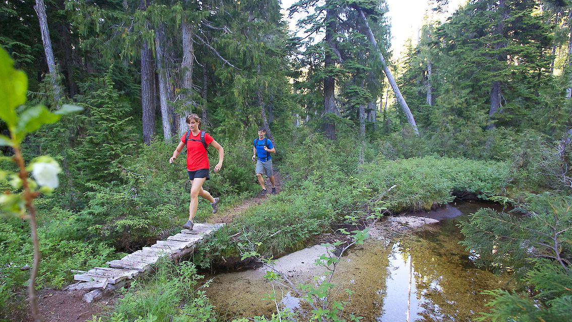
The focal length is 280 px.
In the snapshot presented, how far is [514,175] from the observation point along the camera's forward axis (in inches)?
350

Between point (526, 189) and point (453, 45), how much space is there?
45.9 feet

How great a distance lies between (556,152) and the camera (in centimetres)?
679

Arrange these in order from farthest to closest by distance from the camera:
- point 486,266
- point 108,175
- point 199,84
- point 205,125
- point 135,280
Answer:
point 199,84, point 205,125, point 108,175, point 486,266, point 135,280

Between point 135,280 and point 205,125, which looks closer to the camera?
point 135,280

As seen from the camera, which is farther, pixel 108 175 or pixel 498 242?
pixel 108 175

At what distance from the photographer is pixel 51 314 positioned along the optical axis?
311 centimetres

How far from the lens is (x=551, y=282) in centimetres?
191

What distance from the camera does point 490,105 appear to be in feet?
56.0

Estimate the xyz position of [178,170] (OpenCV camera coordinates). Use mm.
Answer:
(-3254, 277, 8236)

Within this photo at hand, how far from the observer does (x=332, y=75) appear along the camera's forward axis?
46.5 ft

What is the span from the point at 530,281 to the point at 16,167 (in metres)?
10.4

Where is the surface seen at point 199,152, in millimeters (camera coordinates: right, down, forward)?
(-1706, -165, 5387)

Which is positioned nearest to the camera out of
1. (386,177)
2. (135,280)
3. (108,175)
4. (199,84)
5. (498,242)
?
(498,242)

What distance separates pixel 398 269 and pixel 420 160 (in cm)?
786

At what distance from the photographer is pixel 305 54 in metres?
14.2

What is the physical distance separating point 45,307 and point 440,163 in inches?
496

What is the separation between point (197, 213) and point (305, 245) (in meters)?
2.67

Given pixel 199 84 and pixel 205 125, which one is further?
pixel 199 84

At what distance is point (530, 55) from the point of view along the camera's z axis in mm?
15593

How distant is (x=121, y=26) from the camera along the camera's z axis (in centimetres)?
936

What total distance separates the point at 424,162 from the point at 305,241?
305 inches

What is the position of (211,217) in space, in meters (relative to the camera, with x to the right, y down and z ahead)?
(-1.82, 1.35, 6.67)
